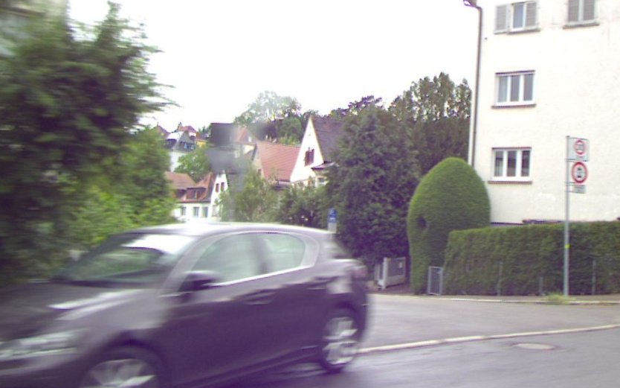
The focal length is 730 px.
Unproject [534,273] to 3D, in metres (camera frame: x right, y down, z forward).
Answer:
(6.83, 2.32, 21.78)

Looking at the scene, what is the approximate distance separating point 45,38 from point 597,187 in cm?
2135

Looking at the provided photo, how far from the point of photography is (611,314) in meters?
11.2

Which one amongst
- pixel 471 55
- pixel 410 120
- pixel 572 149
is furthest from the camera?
pixel 410 120

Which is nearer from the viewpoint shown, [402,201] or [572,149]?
[572,149]

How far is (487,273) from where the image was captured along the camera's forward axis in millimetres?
23181

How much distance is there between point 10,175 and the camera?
34.3ft

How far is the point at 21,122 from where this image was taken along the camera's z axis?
1154 cm

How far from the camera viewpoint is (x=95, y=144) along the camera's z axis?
11483 mm

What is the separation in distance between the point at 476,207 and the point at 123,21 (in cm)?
2000

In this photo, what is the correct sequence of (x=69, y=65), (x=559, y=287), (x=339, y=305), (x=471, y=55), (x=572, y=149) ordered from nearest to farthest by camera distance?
(x=339, y=305)
(x=69, y=65)
(x=572, y=149)
(x=559, y=287)
(x=471, y=55)

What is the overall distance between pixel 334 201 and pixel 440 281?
9972mm

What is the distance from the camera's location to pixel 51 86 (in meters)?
10.5

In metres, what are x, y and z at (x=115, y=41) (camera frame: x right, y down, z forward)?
(-3.18, -2.41, 12.32)

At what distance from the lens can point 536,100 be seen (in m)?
28.4

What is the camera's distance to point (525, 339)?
883 cm

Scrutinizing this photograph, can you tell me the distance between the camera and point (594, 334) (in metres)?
9.42

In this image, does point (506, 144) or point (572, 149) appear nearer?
point (572, 149)

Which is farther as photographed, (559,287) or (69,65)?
(559,287)

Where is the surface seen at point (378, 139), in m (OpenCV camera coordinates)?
(3.32, -2.53, 35.33)

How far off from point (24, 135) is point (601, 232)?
52.6 ft

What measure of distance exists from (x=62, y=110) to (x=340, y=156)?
25.0 metres

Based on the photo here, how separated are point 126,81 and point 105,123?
0.87 meters
